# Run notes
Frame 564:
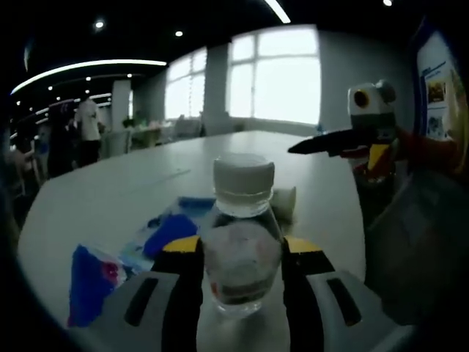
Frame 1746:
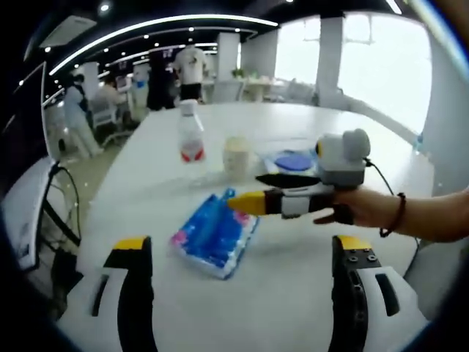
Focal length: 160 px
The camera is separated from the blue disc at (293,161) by 0.400 metres.
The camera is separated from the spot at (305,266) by 0.189 metres.
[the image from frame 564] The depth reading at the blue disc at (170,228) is 0.242 metres.
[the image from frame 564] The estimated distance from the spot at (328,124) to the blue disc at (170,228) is 2.311 metres.
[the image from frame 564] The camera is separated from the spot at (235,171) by 0.072 metres.
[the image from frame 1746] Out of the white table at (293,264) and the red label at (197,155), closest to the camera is the white table.
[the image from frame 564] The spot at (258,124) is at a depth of 2.528 metres.
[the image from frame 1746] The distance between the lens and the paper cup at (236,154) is 0.299 metres.
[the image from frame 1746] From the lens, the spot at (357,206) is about 0.156 metres away.
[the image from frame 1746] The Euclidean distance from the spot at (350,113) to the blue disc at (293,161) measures 1.536 metres.
